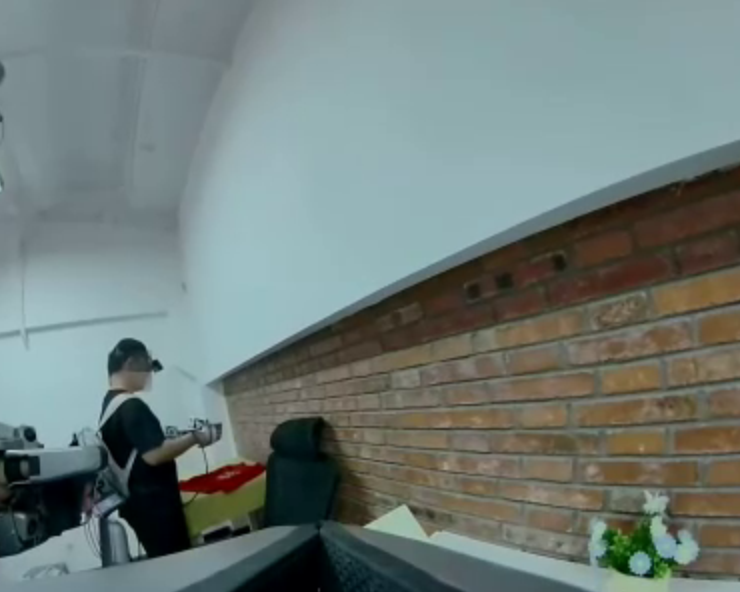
Question: Estimate how far from the lens the spot at column 73, row 259 is. Use feet. Answer in a sentence.
Answer: Looking through the camera, the spot at column 73, row 259 is about 6.5 feet away.

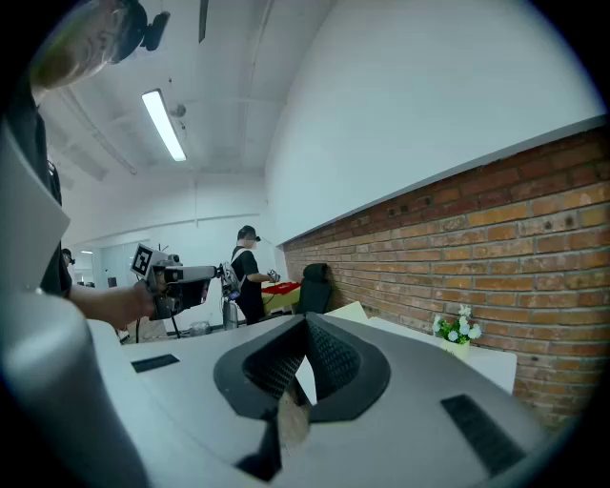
Question: Estimate how far from the lens the spot at column 185, row 255 is. Use feet. Answer in a sentence.
Answer: Looking through the camera, the spot at column 185, row 255 is about 7.4 feet away.

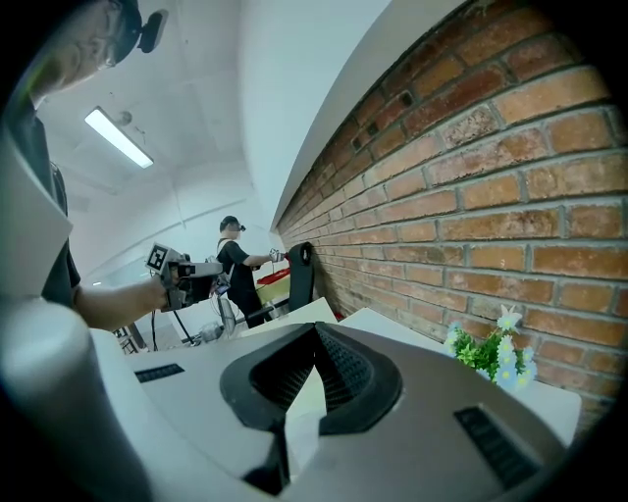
Question: Estimate how far from the lens the spot at column 211, row 330 is. Use feet. Answer in a sentence.
Answer: Looking through the camera, the spot at column 211, row 330 is about 6.6 feet away.

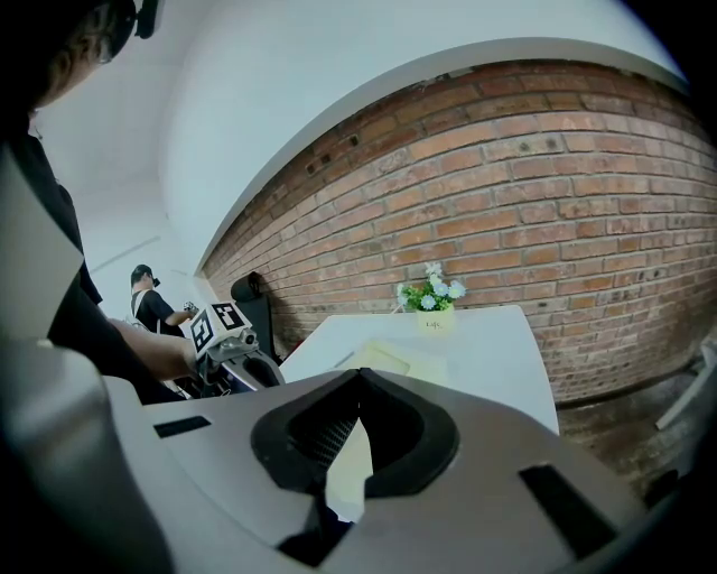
Question: Estimate how far from the lens the spot at column 275, row 309 is. Use feet. Answer in a sentence.
Answer: Looking through the camera, the spot at column 275, row 309 is about 3.8 feet away.

